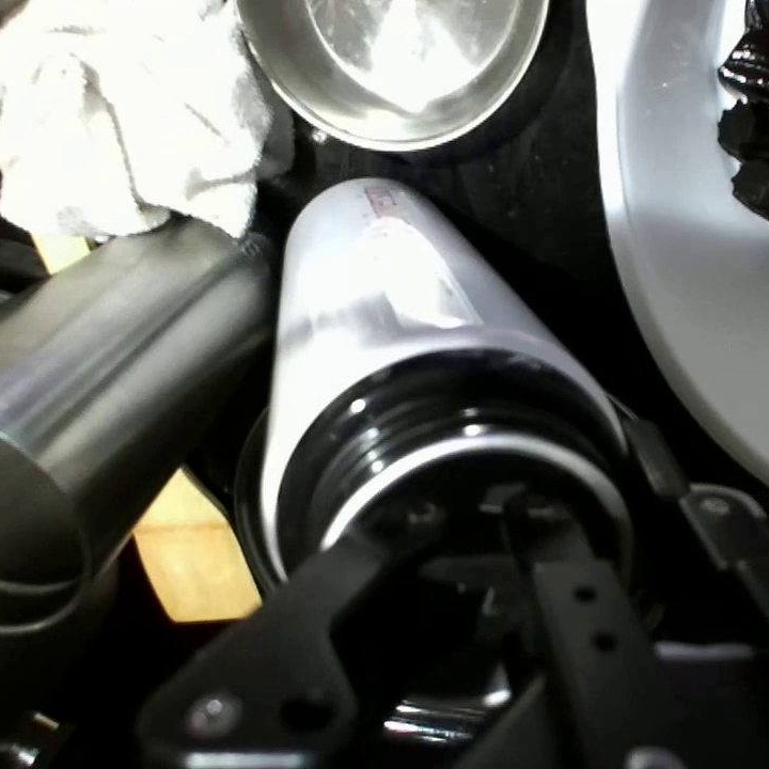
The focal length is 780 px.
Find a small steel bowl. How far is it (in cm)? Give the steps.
Location: (397, 64)
Endpoints: (267, 76), (524, 76)
Size in the image = 524 - 267 = 257 px
True size ≈ 9.4 cm
Depth = focal length × true size / size in the image = 780 × 9.4 / 257 = 28.5 cm
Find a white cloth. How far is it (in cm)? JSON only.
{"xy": [120, 119], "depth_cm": 26.6}
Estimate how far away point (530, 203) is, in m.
0.327
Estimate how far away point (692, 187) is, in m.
0.258
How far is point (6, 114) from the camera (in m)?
0.254
